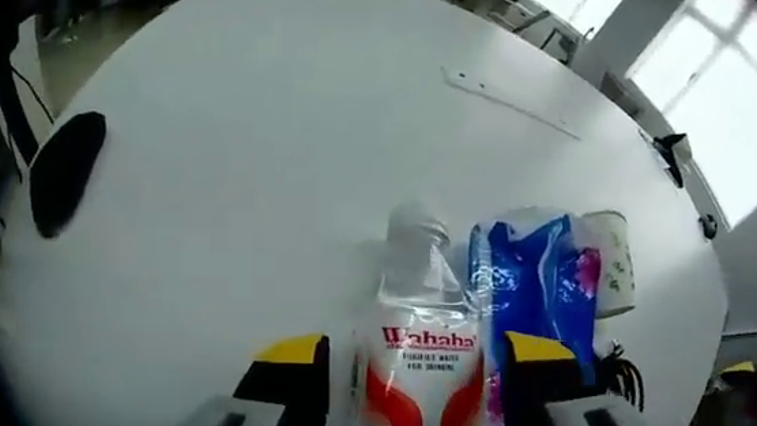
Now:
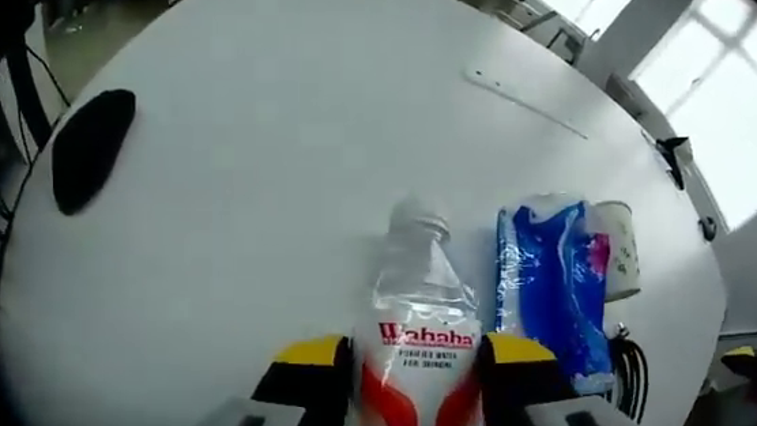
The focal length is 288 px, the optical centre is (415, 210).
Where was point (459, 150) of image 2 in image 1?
[435, 160]
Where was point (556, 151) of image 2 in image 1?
[545, 156]
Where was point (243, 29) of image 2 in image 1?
[216, 42]
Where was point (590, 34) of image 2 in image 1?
[584, 33]
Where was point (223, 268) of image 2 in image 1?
[183, 294]
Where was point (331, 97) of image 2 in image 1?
[298, 109]
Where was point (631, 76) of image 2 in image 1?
[627, 74]
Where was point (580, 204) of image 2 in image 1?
[565, 218]
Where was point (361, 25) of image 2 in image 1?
[339, 31]
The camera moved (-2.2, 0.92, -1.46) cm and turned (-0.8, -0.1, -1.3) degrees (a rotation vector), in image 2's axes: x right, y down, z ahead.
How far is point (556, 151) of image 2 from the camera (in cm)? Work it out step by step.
Same point in image 1: (545, 156)
Lens distortion: too large to triangulate
Depth by eye ≈ 36.0 cm
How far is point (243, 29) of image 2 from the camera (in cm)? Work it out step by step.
Same point in image 1: (216, 42)
Lens distortion: too large to triangulate
Depth by eye ≈ 23.6 cm
